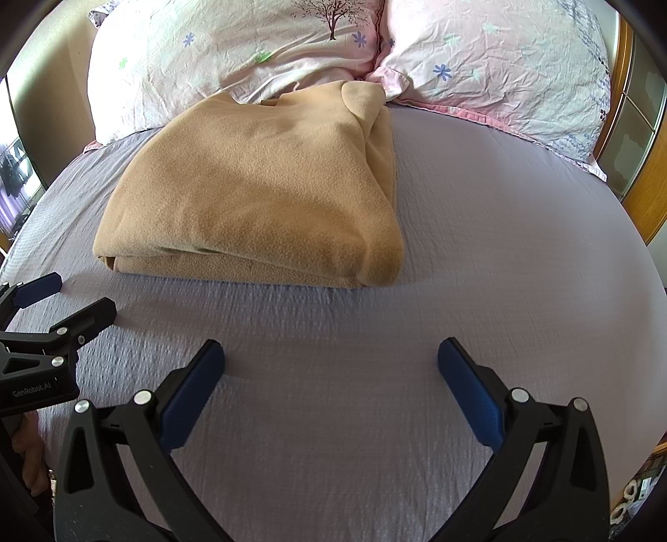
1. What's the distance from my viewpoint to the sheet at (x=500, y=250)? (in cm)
15.6
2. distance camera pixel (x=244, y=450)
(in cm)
9.0
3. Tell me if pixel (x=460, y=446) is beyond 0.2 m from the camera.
No
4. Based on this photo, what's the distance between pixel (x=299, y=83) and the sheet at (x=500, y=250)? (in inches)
12.0
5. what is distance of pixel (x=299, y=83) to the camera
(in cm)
26.6
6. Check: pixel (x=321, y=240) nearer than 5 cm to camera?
No
